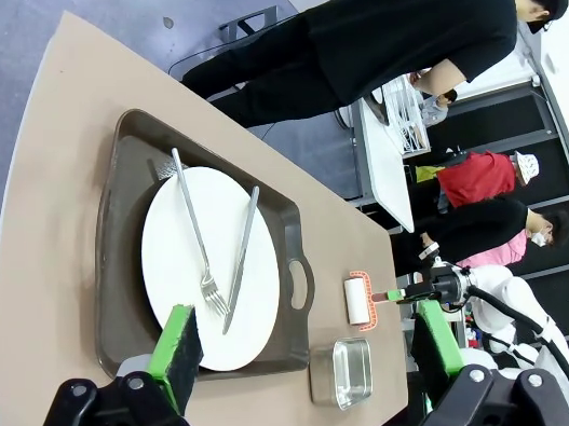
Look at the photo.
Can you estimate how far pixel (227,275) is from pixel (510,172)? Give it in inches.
Around 102.7 in.

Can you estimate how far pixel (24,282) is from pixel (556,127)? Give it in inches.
Around 167.7 in.

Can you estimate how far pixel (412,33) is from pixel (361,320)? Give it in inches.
Around 30.9 in.

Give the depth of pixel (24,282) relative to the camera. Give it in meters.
Roughly 0.282 m from the viewpoint.

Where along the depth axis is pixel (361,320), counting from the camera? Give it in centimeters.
83.3 cm, roughly.

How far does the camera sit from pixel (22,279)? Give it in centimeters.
It's 28.1 cm away.

